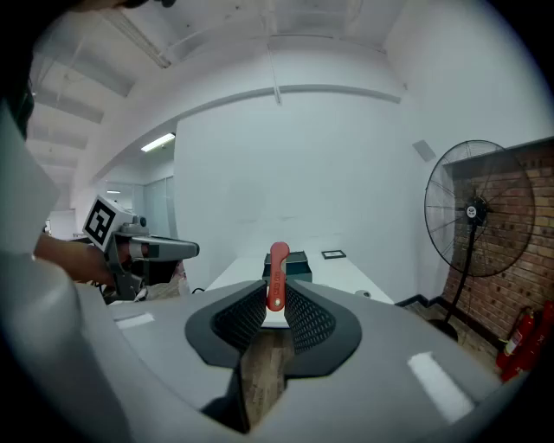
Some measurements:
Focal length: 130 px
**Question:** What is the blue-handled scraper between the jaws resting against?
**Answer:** The scraper's handle is red, not blue, and it is held between the gripper's black jaws.

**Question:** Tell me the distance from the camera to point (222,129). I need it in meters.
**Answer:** Roughly 0.929 m

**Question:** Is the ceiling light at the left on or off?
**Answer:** The ceiling light is on.

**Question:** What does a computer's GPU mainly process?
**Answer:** Graphics and parallel computations

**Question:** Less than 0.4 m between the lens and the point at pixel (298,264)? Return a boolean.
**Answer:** False

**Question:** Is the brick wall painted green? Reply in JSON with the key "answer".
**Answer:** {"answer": "no"}

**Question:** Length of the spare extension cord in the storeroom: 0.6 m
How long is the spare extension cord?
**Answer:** 0.6 m

